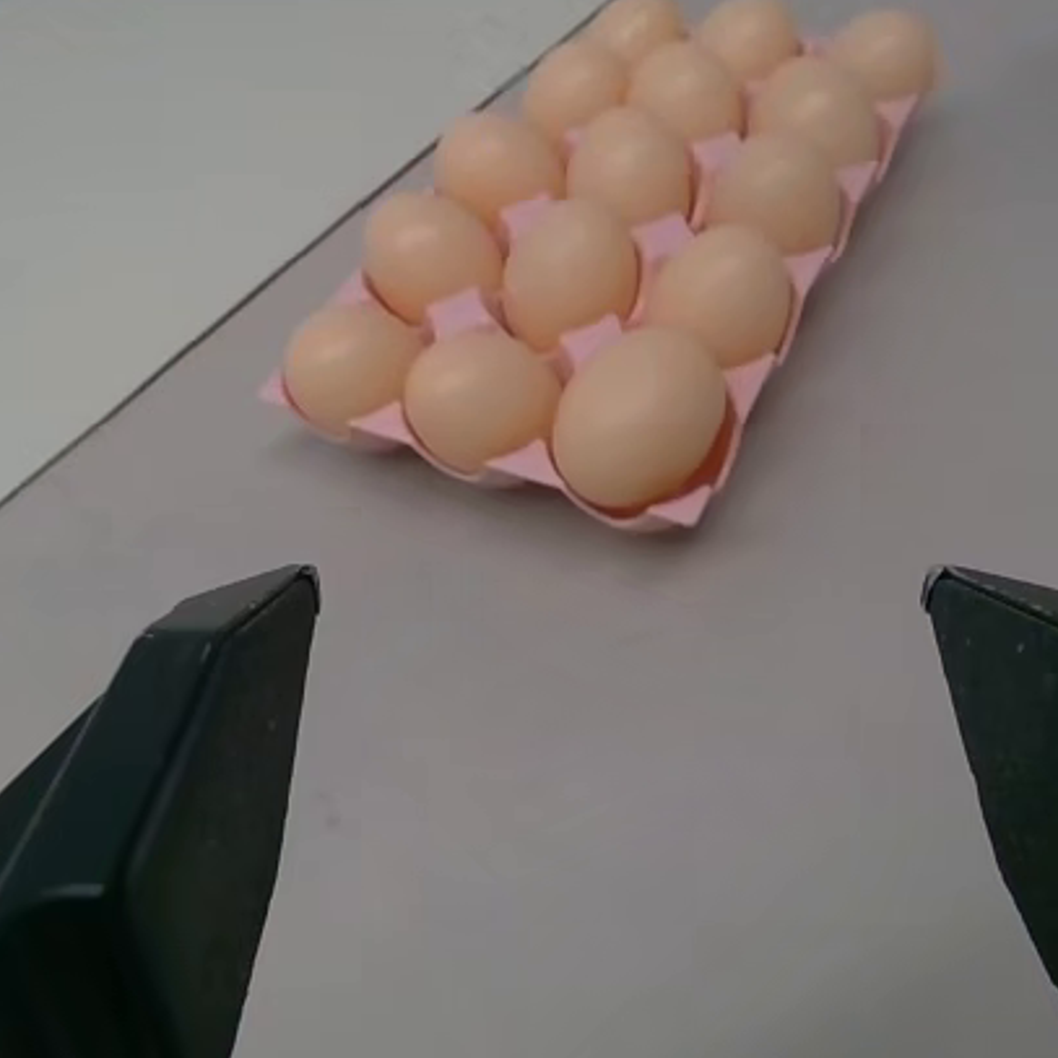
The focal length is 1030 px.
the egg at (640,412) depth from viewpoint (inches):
9.8
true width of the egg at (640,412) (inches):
1.9
